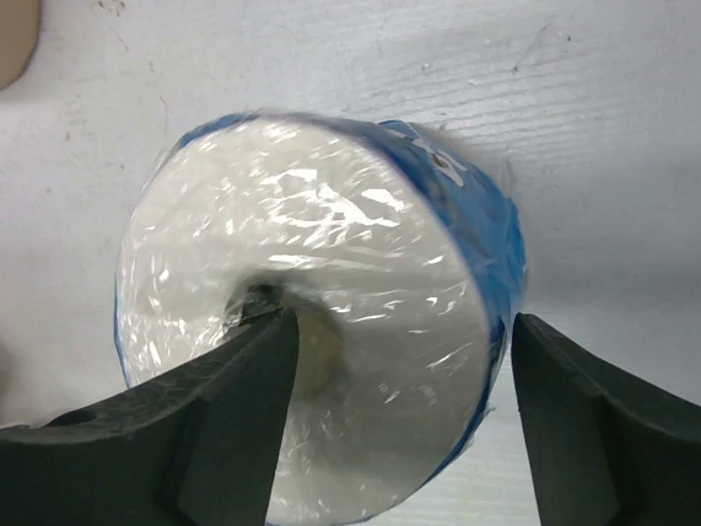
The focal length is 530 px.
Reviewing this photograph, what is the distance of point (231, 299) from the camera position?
145mm

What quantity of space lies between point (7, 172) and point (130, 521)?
31.6 centimetres

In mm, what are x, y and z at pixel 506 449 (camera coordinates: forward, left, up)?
(229, -69, -82)

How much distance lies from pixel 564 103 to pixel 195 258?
144 mm

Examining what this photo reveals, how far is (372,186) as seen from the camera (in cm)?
12.1

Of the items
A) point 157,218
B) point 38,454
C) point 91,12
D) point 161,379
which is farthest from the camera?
point 91,12

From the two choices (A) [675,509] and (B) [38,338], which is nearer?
(A) [675,509]

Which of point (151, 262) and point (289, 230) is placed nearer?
point (289, 230)

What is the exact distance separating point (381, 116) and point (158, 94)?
0.116m

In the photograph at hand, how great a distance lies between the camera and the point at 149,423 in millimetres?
72

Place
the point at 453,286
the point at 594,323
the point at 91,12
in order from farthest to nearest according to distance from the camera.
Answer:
the point at 91,12 → the point at 594,323 → the point at 453,286

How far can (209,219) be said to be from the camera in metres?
0.143

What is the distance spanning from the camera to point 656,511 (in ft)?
0.191

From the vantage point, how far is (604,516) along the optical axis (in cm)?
7.4

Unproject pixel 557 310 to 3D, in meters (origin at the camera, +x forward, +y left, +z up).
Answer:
(0.210, -0.085, -0.019)

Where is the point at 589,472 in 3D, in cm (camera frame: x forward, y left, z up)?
(8.0, -3.8, -3.3)

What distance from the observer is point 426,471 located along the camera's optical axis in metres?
0.130

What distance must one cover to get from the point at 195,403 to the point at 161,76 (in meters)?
0.225

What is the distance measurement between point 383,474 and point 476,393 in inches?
1.28

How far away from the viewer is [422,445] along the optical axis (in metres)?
0.129

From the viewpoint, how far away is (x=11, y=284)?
1.105ft

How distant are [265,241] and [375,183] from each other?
33 mm

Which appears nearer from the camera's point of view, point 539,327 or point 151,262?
point 539,327
